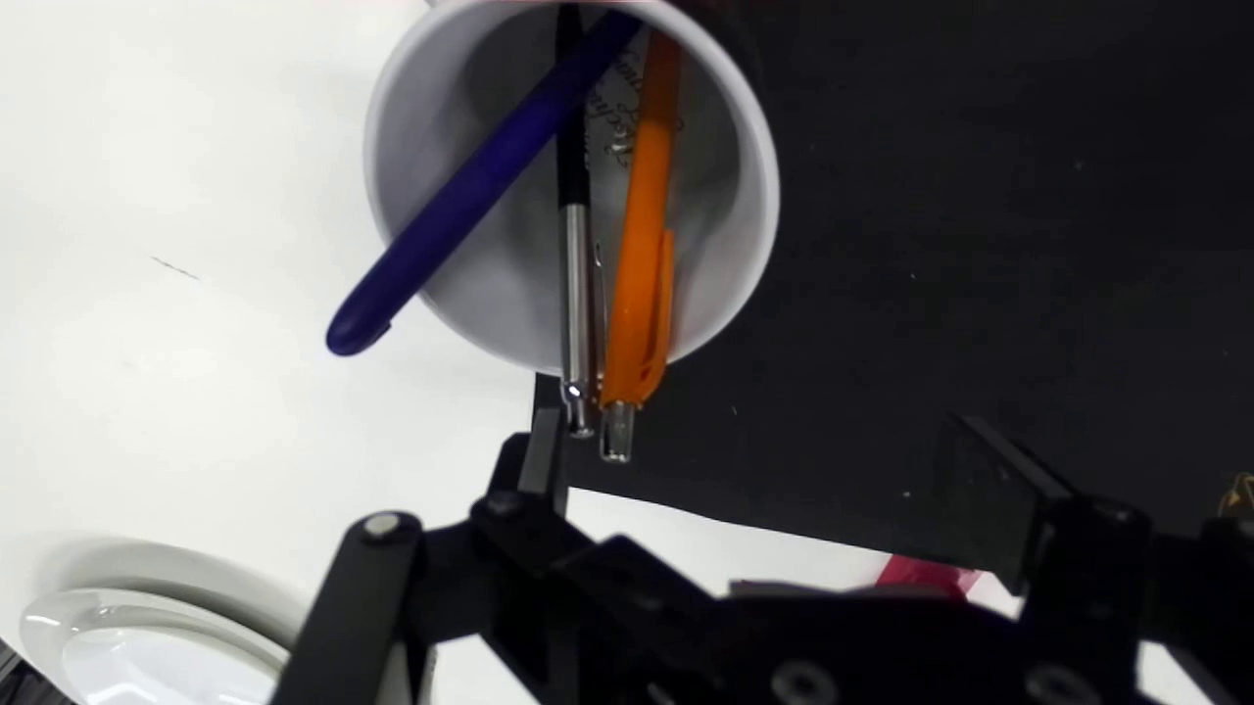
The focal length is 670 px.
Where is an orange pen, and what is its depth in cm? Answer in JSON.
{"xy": [638, 346], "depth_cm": 15.7}
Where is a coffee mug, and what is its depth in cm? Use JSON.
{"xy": [415, 128], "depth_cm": 15.4}
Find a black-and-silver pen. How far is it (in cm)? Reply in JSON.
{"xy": [581, 341], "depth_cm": 16.6}
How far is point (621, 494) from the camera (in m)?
0.331
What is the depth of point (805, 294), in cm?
25.4
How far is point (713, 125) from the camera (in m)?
0.211
